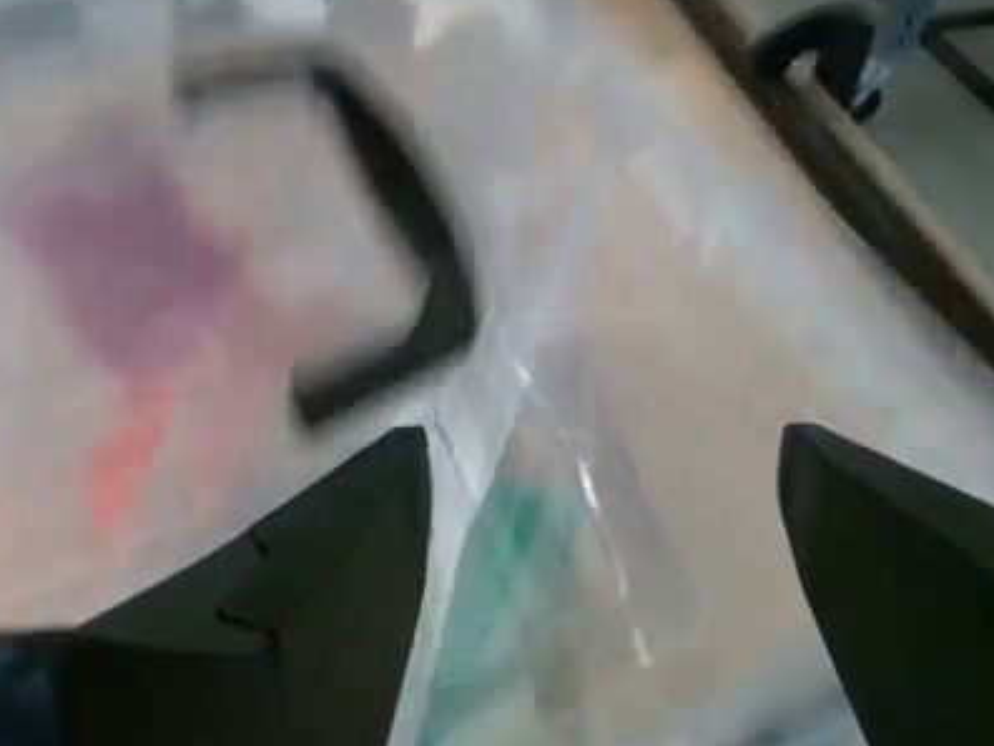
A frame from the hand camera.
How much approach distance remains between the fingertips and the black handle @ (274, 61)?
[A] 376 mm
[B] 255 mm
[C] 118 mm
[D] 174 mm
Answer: A
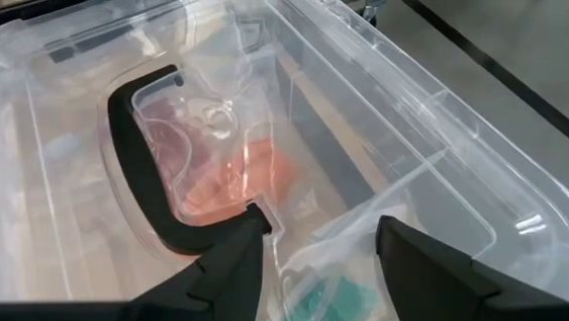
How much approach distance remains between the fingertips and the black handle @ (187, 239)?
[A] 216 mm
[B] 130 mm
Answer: B
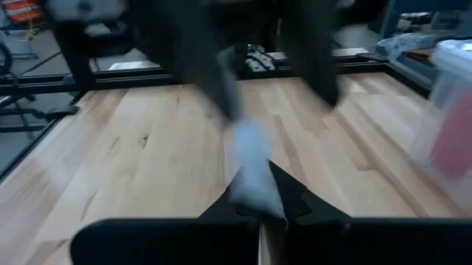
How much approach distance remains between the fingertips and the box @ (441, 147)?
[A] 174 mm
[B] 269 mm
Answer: A
